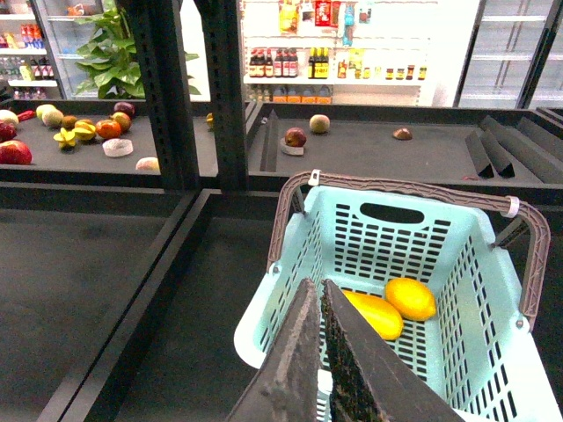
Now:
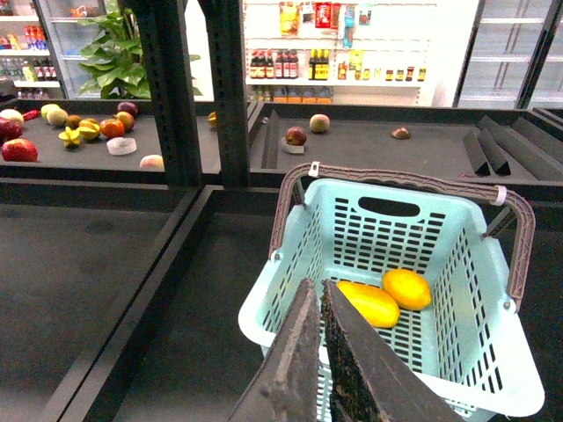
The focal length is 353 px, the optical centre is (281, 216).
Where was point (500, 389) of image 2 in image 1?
[513, 416]
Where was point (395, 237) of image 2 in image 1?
[398, 245]
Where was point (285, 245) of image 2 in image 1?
[284, 257]
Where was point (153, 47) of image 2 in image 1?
[147, 47]
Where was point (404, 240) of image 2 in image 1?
[407, 248]
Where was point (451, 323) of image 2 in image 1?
[458, 336]
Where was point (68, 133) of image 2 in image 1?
[63, 134]
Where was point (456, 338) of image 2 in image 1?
[463, 354]
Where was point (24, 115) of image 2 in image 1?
[18, 116]
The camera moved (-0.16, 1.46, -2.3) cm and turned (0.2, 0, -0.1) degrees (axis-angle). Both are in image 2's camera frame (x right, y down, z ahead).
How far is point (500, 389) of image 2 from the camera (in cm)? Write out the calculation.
Match in image 1: (513, 416)
Lens distortion: small
With the camera's turn undone = (513, 416) rotated by (-0.2, 0, 0.1) degrees = (513, 418)
Parallax in y = 418 − 389 = 29 px
Pixels from centre = 418 − 216 = 202 px
Depth = (focal length × move down − pixels from centre × move ahead) / parallax = (353 × 1.46 − 202 × (-2.3)) / 29 = (515.38 − (-464.6)) / 29 = 979.98 / 29 = 33.8 cm
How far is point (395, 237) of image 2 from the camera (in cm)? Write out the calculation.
Match in image 1: (398, 245)
Lens distortion: small
With the camera's turn undone = (398, 245) rotated by (-0.2, 0, 0.1) degrees = (398, 246)
Parallax in y = 246 − 237 = 9 px, too small to triangulate
Depth by eye ≈ 63.6 cm
